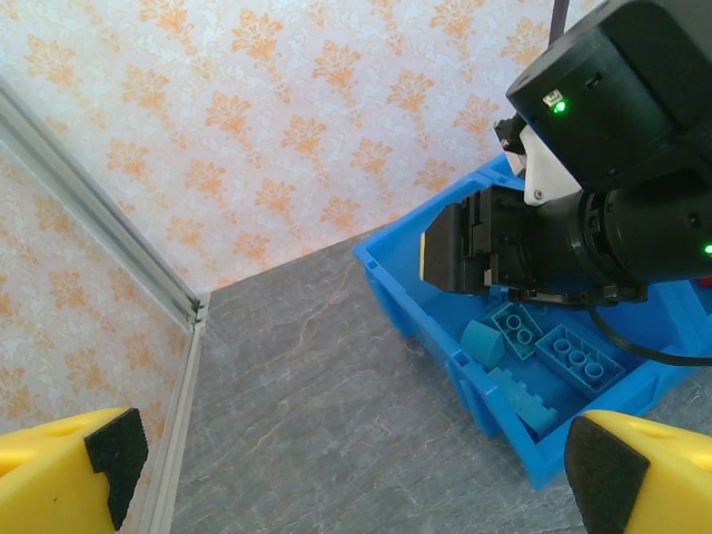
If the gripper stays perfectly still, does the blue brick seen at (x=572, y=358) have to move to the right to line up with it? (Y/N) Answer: N.
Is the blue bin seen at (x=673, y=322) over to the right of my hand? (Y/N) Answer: Y.
